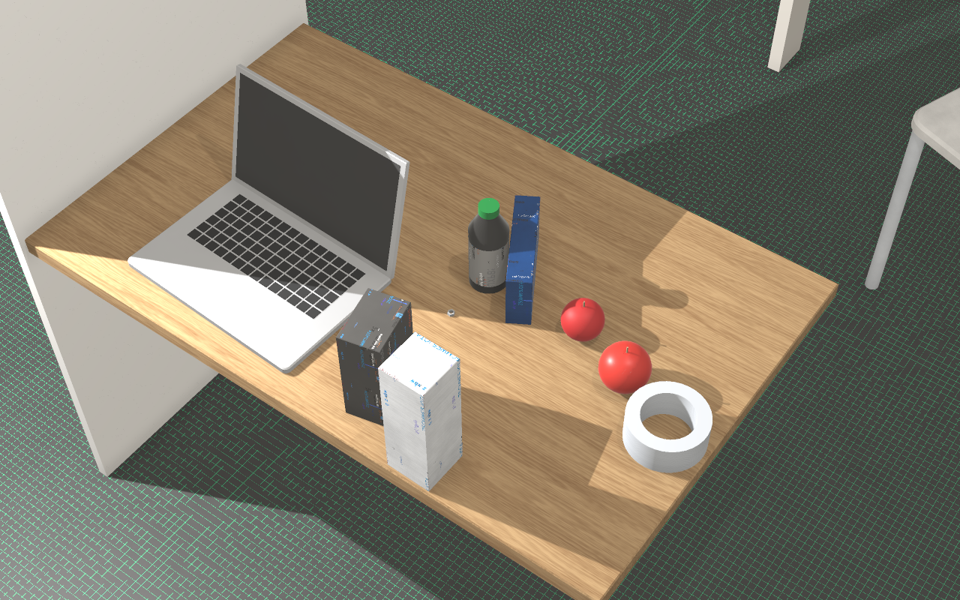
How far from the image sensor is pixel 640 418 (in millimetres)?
1873

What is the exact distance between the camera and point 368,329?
5.858ft

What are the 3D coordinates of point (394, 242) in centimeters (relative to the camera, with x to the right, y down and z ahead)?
(-12.3, -8.3, 200.5)

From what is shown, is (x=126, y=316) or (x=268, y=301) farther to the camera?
(x=126, y=316)

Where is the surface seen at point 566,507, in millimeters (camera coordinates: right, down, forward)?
(112, 269, 1803)

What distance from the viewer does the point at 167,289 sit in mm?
2036

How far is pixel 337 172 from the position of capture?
6.620 ft

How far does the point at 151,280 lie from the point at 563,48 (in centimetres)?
162.0

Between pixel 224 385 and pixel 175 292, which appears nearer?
pixel 175 292

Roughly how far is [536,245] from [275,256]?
39.1 cm

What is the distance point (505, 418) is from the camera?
1895mm

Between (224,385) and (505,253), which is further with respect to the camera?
(224,385)

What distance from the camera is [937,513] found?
2537 mm

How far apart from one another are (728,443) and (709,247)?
0.656m

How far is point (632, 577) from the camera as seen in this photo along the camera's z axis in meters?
2.455

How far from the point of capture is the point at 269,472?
8.538ft

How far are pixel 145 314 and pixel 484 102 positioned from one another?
4.702 feet
